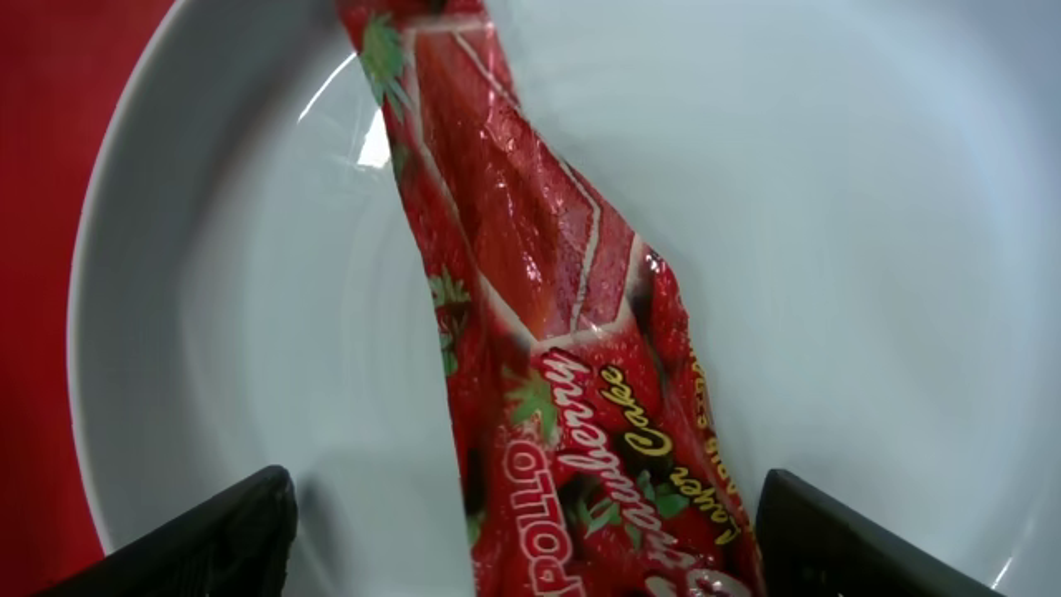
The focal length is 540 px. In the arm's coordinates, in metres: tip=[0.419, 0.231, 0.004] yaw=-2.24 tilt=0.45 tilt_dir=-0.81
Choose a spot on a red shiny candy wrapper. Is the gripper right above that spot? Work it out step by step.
Red shiny candy wrapper: at (602, 503)
Going straight down, the gripper lands at: (524, 494)
Error right in the picture ~ 0.012 m
Error up in the picture ~ 0.001 m
Picture right, in the arm's axes = (cos(yaw), sin(yaw)) = (cos(-2.24), sin(-2.24)) = (-0.620, -0.784)
Picture up, in the arm's axes = (-sin(yaw), cos(yaw)) = (0.784, -0.620)
Move = error right * picture right + error up * picture up = 0.012 * (-0.620, -0.784) + 0.001 * (0.784, -0.620) = (-0.007, -0.010) m
Goal = tip + move = (0.419, 0.231) + (-0.007, -0.010) = (0.412, 0.221) m
Distance to move = sqrt((-0.007)**2 + (-0.010)**2) = 0.012 m
Lined up (within 0.02 m)? 0.012 < 0.02, so yes
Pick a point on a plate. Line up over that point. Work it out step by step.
Plate: at (816, 140)
Going straight down, the gripper lands at: (524, 494)
Error right in the picture ~ 0.056 m
Error up in the picture ~ 0.066 m
Picture right, in the arm's axes = (cos(yaw), sin(yaw)) = (cos(-2.24), sin(-2.24)) = (-0.620, -0.784)
Picture up, in the arm's axes = (-sin(yaw), cos(yaw)) = (0.784, -0.620)
Move = error right * picture right + error up * picture up = 0.056 * (-0.620, -0.784) + 0.066 * (0.784, -0.620) = (0.017, -0.085) m
Goal = tip + move = (0.419, 0.231) + (0.017, -0.085) = (0.436, 0.146) m
Distance to move = sqrt(0.017**2 + (-0.085)**2) = 0.087 m
Lined up before the move (within 0.02 m)? 0.087 >= 0.02, so no
